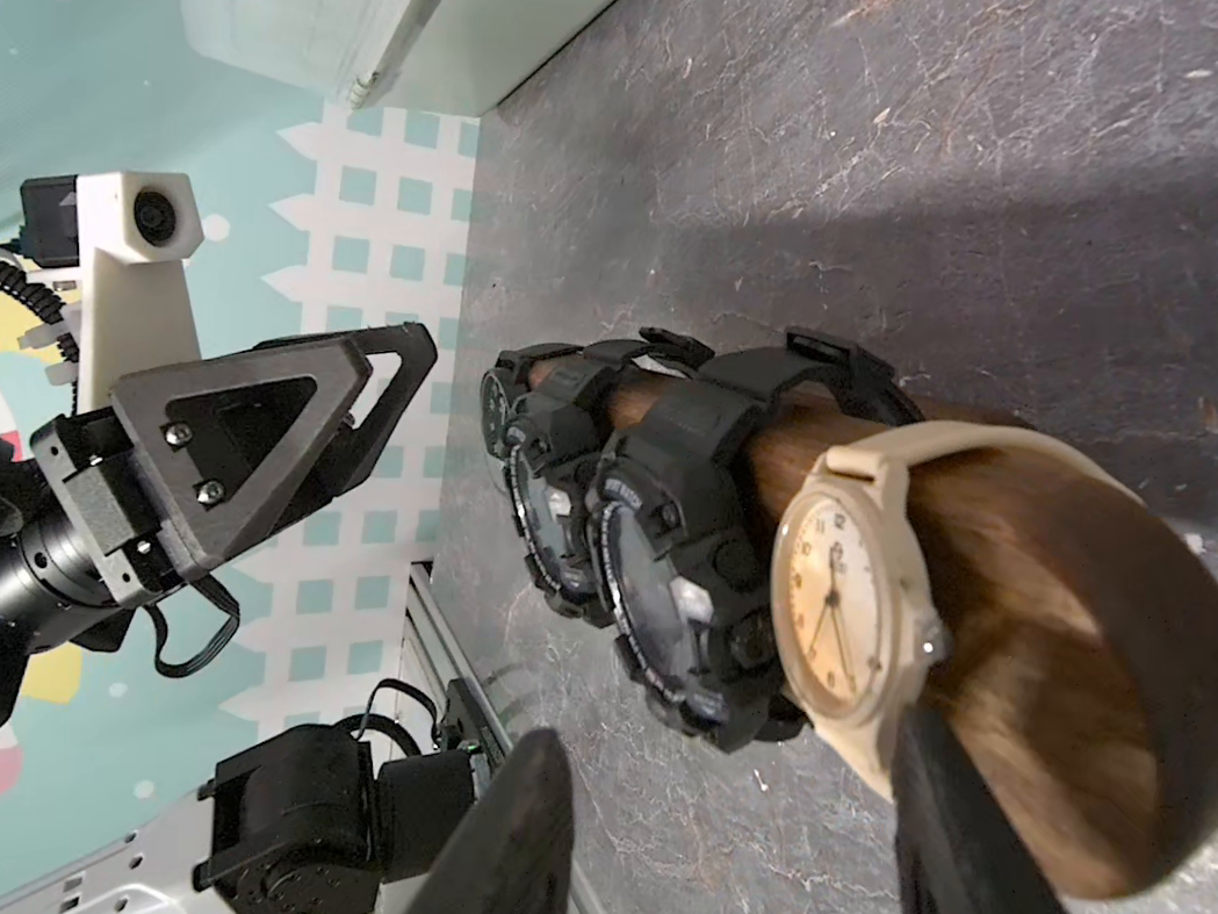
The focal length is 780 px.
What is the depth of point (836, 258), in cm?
26.4
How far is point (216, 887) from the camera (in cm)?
40.2
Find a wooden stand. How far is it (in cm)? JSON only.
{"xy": [1097, 690], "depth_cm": 8.5}
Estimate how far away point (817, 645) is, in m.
0.108
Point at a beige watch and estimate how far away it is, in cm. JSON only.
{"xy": [857, 621], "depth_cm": 10.0}
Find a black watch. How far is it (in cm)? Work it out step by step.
Location: (555, 423)
Opposite edges: (535, 583), (628, 339)
Span in the image = √((628 − 535)² + (583 − 339)²) = 261 px
True span ≈ 6.9 cm
Depth = focal length × true span / span in the image = 780 × 6.9 / 261 = 20.6 cm
